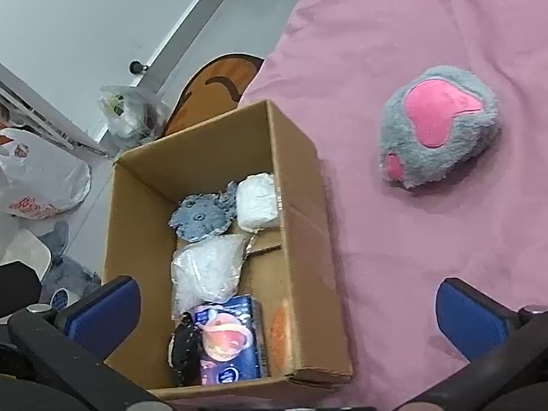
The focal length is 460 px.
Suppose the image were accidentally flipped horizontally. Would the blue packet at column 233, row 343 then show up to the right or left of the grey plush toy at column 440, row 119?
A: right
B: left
A
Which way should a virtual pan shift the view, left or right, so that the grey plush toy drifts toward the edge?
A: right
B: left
B
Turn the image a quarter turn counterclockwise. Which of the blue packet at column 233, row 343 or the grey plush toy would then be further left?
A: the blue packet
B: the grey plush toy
B
